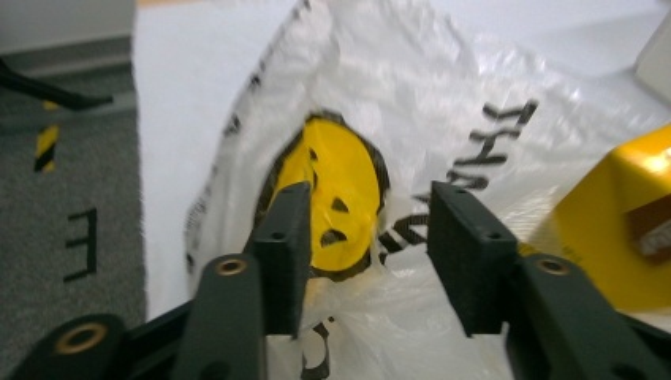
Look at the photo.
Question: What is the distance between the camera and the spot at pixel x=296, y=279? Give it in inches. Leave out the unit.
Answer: 3.0

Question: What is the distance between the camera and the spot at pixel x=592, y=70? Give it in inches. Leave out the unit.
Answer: 11.5

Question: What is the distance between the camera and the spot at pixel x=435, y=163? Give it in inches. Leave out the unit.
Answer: 8.6

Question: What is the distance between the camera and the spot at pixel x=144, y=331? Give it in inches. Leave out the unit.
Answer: 2.4

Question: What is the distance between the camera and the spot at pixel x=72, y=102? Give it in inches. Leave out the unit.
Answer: 43.1

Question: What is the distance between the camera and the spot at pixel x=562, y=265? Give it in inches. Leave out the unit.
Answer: 2.6

